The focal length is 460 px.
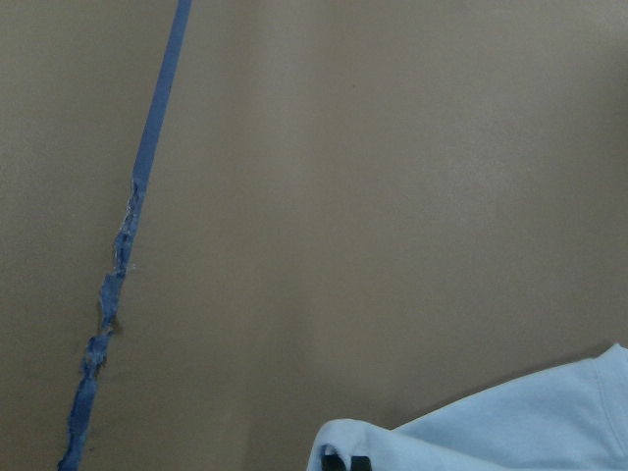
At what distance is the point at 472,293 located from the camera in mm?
242

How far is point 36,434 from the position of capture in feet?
0.672

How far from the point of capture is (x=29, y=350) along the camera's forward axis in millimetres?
220

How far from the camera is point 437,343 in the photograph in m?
0.230

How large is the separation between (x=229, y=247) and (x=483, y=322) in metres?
0.139

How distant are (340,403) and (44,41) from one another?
298 millimetres

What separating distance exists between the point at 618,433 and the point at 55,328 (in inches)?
10.86

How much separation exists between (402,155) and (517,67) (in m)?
0.115

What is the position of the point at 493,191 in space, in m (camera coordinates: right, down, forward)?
(0.105, -0.027, 0.270)

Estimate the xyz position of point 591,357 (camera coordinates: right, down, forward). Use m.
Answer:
(0.140, 0.061, 0.231)

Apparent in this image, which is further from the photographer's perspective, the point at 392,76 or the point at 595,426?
the point at 392,76

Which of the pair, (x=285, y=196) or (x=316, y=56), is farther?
(x=316, y=56)

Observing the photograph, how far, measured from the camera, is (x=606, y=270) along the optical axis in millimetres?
252

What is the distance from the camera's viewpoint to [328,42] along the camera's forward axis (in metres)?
0.314

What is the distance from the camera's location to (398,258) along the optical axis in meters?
0.249

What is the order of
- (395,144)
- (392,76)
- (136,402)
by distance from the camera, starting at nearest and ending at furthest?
(136,402)
(395,144)
(392,76)

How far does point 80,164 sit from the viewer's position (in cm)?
26.5

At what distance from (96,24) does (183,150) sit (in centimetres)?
12.5

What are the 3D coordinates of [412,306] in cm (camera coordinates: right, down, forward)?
(5.1, 3.6, 23.8)

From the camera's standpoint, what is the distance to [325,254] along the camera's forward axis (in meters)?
0.248

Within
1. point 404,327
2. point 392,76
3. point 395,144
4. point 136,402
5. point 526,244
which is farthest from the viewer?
point 392,76

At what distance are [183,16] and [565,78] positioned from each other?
267 mm
